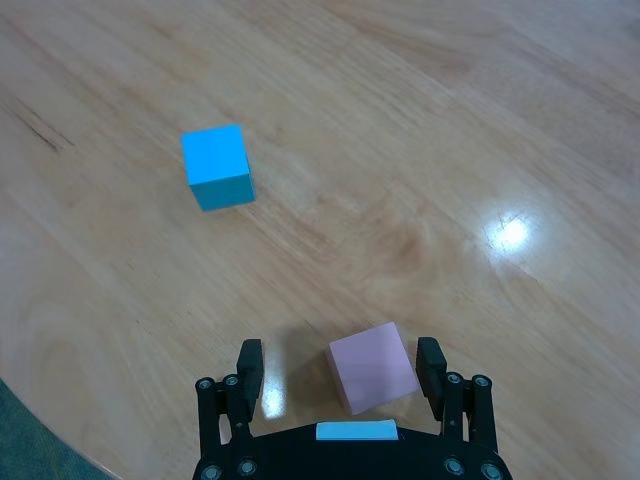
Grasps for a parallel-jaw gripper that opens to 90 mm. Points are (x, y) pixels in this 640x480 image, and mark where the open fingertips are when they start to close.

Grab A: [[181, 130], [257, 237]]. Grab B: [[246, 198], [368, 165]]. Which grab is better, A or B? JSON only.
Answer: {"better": "A", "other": "finger_hits_object"}

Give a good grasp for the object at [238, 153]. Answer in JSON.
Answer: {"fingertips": [[174, 186], [269, 168]]}

